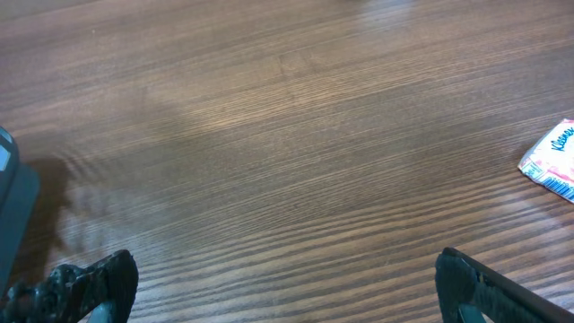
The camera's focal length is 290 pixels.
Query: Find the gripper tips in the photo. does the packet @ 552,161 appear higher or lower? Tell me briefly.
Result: The packet @ 552,161 is higher in the photo.
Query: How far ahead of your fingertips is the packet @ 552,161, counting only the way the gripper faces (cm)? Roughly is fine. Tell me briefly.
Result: The packet @ 552,161: 12 cm.
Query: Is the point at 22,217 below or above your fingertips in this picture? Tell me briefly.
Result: In the picture, the point at 22,217 is above the fingertips.
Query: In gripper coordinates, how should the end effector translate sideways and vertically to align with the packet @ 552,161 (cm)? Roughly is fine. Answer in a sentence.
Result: Shift 19 cm to the right and 2 cm down.
